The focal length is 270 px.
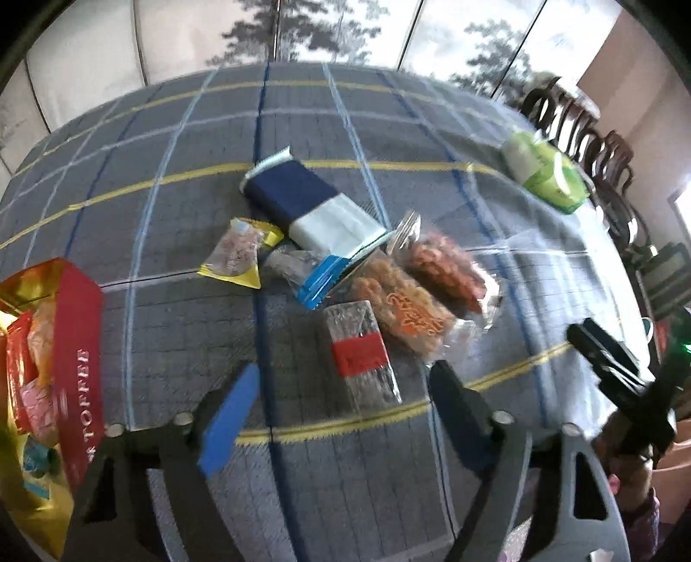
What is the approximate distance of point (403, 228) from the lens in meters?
0.197

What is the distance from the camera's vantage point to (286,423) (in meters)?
0.141

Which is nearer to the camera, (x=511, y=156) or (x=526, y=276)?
(x=526, y=276)

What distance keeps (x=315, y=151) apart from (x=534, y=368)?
0.287 meters

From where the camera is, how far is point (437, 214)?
0.752ft

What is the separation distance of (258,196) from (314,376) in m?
0.138

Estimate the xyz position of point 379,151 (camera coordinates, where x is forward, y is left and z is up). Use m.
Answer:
(0.254, -0.037, 0.153)

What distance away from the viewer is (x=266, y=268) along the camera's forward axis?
178mm

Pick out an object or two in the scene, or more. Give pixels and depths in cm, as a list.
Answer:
- tabletop [172, 208]: 18.6 cm
- red label [360, 352]: 13.2 cm
- yellow sachet [235, 260]: 15.6 cm

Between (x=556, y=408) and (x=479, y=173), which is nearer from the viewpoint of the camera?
(x=556, y=408)

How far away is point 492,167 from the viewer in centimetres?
29.5

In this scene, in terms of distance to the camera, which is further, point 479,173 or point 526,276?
point 479,173

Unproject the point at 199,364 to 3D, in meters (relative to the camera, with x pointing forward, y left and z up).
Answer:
(0.145, 0.091, -0.044)

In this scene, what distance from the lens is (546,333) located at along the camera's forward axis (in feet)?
0.651

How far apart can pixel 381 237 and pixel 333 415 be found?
0.408ft

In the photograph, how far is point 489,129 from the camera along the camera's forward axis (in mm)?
358

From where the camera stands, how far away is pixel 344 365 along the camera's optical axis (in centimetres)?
12.8

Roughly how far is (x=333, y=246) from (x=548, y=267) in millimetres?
244
